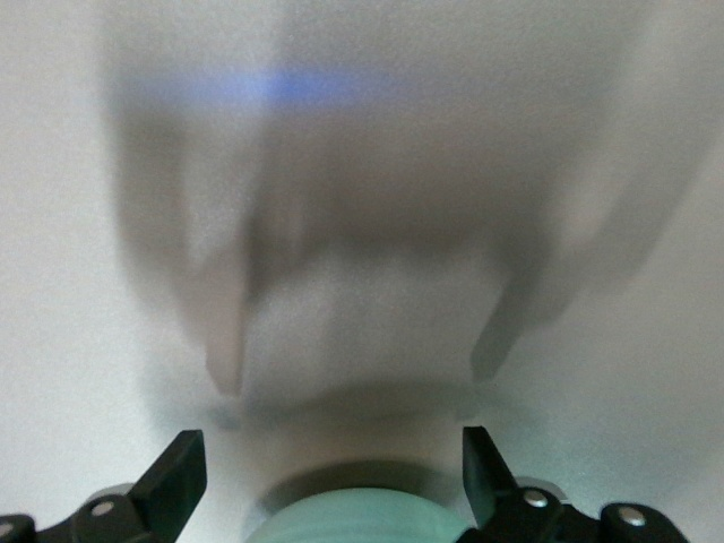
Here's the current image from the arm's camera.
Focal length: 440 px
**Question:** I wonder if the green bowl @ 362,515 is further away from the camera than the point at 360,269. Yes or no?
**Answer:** yes

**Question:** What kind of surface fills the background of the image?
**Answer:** A plain, pale whitish surface

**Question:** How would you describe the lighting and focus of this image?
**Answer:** The image is somewhat soft and grainy, with diffuse shadows cast across a pale surface.

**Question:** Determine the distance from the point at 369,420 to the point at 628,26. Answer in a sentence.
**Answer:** The distance separating the point at 369,420 and the point at 628,26 is roughly 0.144 m.

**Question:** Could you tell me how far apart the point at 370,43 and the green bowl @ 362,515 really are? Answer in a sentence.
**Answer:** Going straight from the point at 370,43 to the green bowl @ 362,515 covers 0.154 m.

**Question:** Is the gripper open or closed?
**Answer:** The gripper is open, with its two fingers spread apart.

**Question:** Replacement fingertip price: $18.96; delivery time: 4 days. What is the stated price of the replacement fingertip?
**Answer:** The stated price of the replacement fingertip is $18.96.

